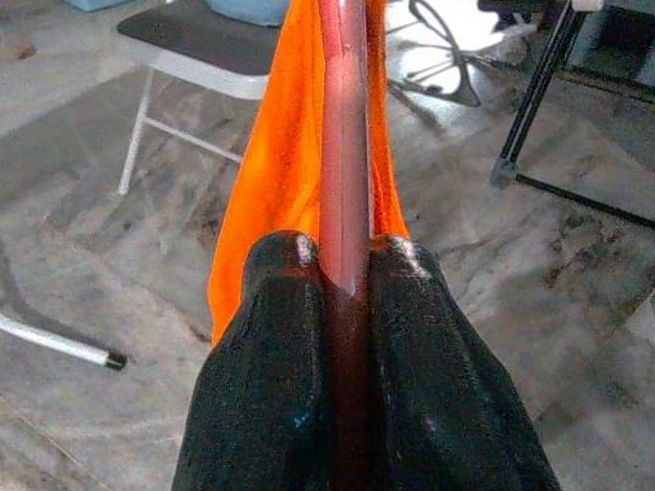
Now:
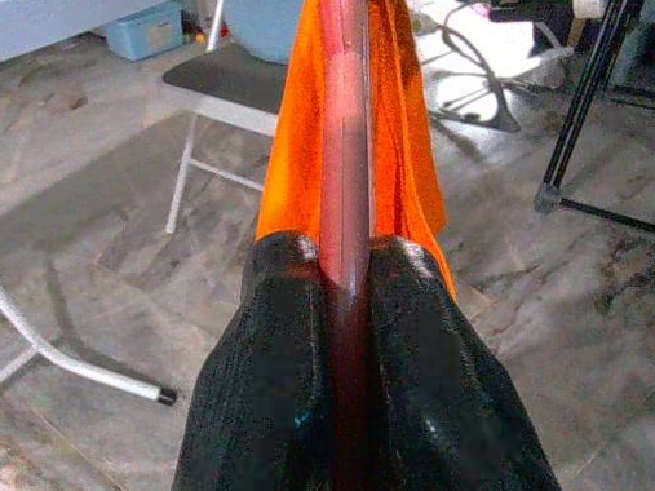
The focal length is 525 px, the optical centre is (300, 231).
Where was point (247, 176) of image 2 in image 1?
[205, 138]
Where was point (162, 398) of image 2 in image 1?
[110, 363]
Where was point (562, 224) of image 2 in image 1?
[516, 199]
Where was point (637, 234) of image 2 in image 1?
[585, 212]
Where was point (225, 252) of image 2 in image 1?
[180, 215]
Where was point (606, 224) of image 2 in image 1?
[557, 201]
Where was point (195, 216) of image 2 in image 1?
[150, 177]
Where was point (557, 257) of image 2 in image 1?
[509, 232]
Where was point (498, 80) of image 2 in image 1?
[461, 54]
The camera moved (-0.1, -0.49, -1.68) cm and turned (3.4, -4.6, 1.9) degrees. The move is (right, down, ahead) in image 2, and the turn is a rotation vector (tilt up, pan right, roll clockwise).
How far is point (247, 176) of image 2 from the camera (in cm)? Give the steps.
In image 1: (205, 138)
Lens distortion: small
With the camera's turn undone = (205, 138) rotated by (-3.4, 4.6, -1.9) degrees = (246, 173)
Disparity in y = 173 − 176 = -3 px, too small to triangulate
Depth by eye ≈ 144.2 cm
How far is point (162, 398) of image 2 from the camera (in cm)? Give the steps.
In image 1: (110, 363)
Lens distortion: small
With the camera's turn undone = (110, 363) rotated by (-3.4, 4.6, -1.9) degrees = (159, 398)
Disparity in x = 159 − 162 = -3 px, too small to triangulate
Depth by eye ≈ 89.9 cm
